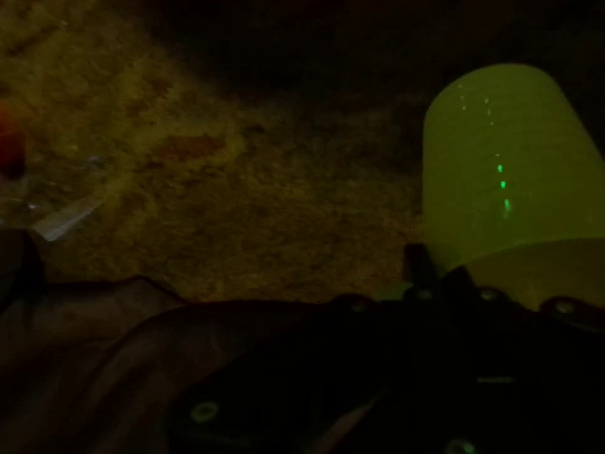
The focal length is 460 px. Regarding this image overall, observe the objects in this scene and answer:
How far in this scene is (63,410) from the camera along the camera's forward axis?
512 mm

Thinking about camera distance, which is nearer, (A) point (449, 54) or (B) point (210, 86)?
(A) point (449, 54)

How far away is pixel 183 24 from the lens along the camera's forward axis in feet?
1.042

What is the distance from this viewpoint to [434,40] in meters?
0.239

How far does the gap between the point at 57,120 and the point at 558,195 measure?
0.444 metres

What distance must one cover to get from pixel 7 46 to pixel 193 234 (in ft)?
0.737

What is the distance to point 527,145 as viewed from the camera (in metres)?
0.140

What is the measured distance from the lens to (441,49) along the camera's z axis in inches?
9.44

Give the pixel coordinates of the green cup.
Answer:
[504,158]

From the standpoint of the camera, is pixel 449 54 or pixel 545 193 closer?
pixel 545 193

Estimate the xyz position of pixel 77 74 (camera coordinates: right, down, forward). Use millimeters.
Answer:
(-182, -125, 397)

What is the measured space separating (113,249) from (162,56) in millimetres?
251

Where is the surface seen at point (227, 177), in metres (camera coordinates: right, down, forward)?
(-0.058, -0.039, 0.372)

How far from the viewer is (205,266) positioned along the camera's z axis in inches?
17.69

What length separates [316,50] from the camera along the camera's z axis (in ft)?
0.910

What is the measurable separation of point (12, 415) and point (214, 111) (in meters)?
0.438

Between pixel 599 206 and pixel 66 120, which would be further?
pixel 66 120

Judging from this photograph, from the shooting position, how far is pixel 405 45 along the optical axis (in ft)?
0.815
